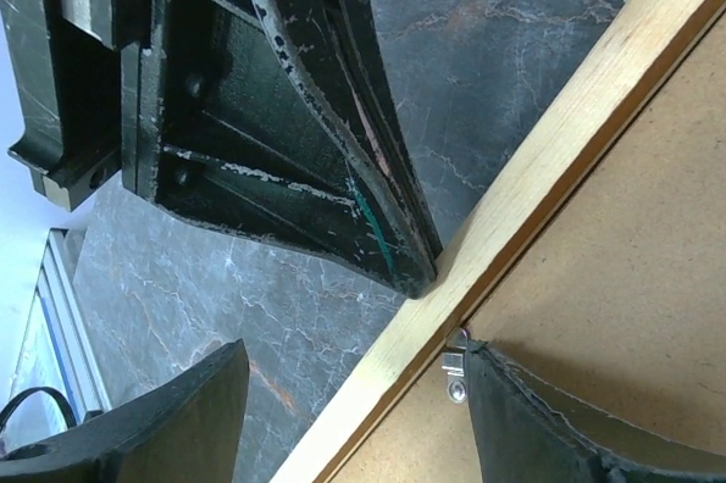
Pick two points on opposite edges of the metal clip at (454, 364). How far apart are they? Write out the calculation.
True size ≈ 2.1 cm
Endpoints: (454, 401), (455, 332)
Size in pixels = sqrt((455 - 454)^2 + (401 - 332)^2) = 69 px
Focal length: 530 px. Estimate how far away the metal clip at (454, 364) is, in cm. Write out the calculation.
Depth = focal length * true size / size in pixels = 530 * 2.1 / 69 = 16.1 cm
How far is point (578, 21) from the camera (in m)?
0.144
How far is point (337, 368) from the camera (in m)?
0.213
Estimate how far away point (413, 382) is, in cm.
17.1
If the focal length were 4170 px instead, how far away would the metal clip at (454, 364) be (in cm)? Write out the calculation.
Depth = focal length * true size / size in pixels = 4170 * 2.1 / 69 = 126.9 cm
